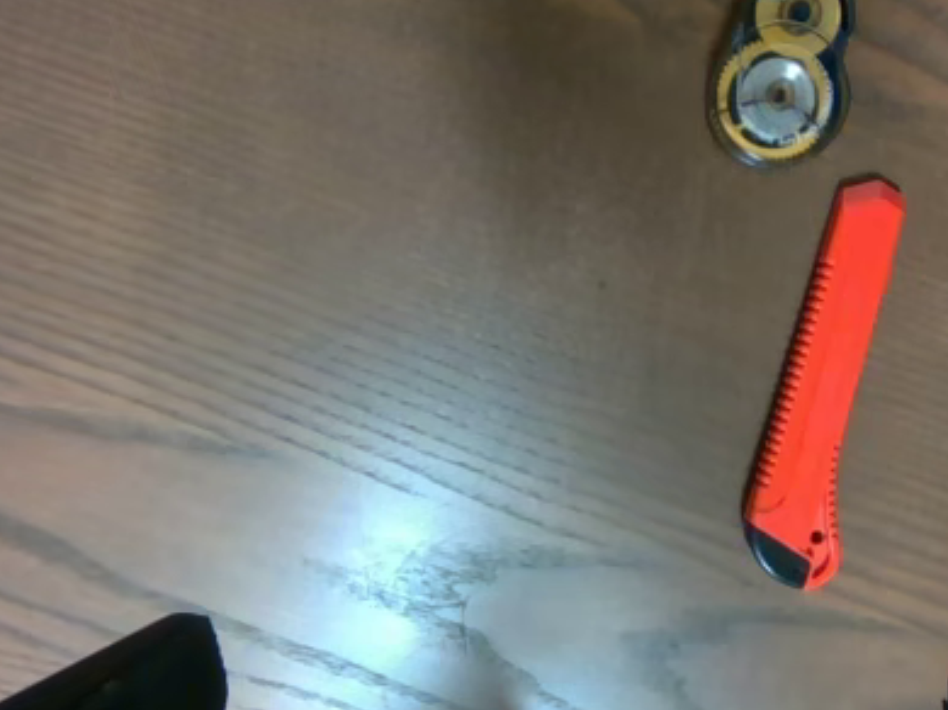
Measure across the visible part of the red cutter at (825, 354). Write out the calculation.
Real size ≈ 14.5 cm
Edges: (783, 582), (857, 183)
Size in pixels = √((857 - 783)² + (582 - 183)²) = 406 px
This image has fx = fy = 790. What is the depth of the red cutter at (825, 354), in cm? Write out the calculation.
Depth = focal length × real size / size in pixels = 790 × 14.5 / 406 = 28.2 cm
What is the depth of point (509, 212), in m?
0.276
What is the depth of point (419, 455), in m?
0.287
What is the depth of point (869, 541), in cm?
30.2
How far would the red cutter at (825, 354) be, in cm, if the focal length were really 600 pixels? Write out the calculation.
Depth = focal length × real size / size in pixels = 600 × 14.5 / 406 = 21.4 cm
